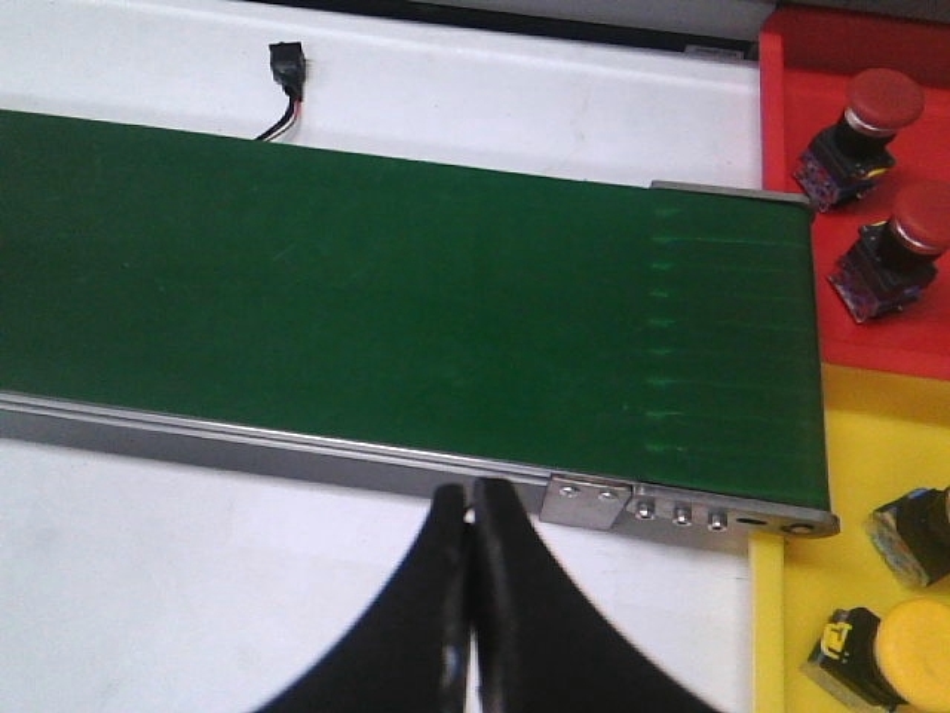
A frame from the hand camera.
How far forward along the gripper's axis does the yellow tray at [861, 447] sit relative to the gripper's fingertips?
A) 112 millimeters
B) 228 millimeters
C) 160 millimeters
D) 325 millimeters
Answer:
B
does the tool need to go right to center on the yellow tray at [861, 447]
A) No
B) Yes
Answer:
B
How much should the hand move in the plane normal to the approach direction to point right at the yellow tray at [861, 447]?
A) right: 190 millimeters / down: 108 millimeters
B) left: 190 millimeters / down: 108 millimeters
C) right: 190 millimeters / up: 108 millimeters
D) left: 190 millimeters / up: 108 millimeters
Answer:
A
